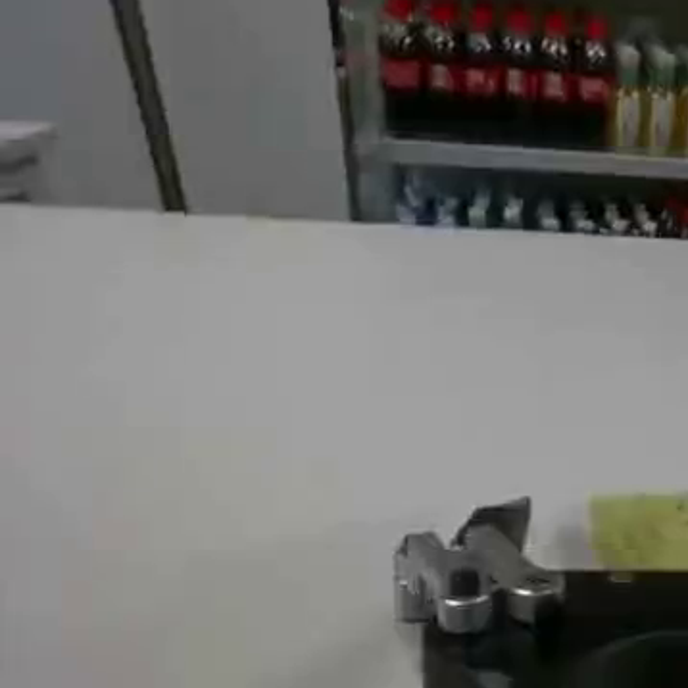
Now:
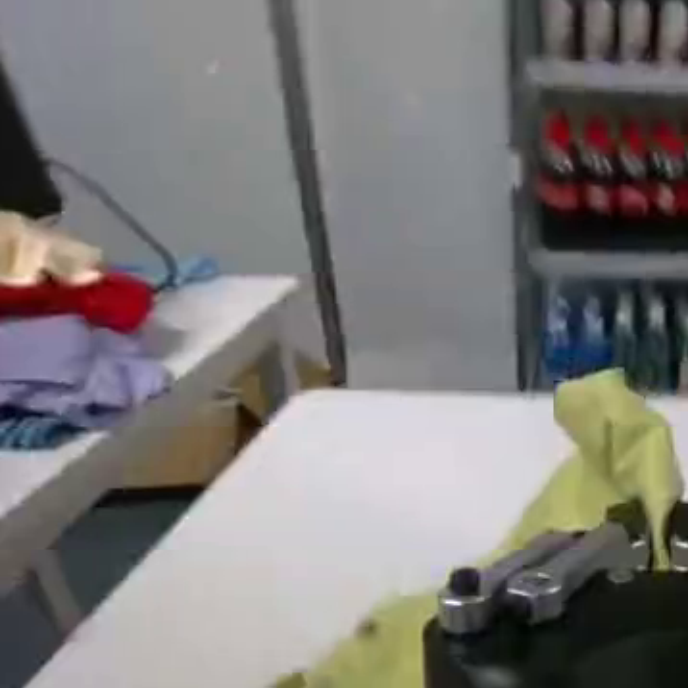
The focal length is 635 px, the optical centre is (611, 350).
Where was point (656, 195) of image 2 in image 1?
[505, 79]
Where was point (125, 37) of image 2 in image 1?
out of view
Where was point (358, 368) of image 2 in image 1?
hidden
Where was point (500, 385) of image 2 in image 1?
hidden
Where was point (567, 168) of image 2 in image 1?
[410, 45]
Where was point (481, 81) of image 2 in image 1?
out of view
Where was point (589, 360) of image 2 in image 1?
hidden
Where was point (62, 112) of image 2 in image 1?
out of view
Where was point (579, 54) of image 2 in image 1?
out of view
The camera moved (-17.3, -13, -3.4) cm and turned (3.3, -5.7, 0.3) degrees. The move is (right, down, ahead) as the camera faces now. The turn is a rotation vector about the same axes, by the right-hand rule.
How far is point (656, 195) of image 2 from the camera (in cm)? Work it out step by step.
Same point in image 1: (505, 79)
Lens distortion: small
Corrected for the turn = (505, 79) rotated by (-3.3, 5.7, -0.3) degrees = (569, 124)
Shift in x = 569 - 656 = -87 px
Pixels from centre = 569 - 611 = -42 px
Depth = (focal length * move right - pixels from centre * move ahead) / shift = (635 * (-17.3) - (-42) * (-3.4)) / (-87) = (-10985.5 - 142.8) / (-87) = -11128.3 / (-87) = 127.9 cm
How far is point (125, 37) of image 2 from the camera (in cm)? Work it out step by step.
Same point in image 1: out of view, so can't triangulate
Depth by eye ≈ 162.7 cm
